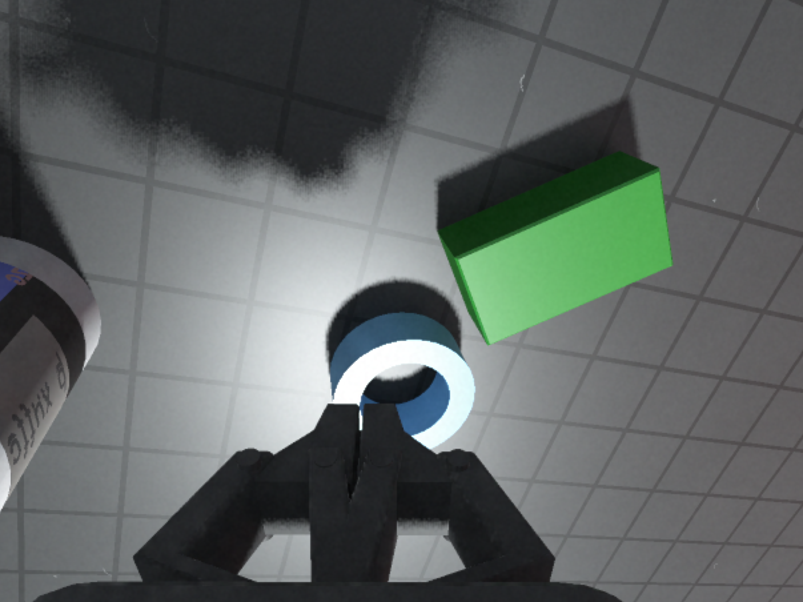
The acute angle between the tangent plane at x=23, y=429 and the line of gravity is 0 degrees.
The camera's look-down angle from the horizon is 61 degrees.
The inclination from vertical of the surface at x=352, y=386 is 90 degrees.
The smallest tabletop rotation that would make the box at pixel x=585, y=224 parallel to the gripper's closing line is 22 degrees.
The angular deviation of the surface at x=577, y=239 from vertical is 90 degrees.
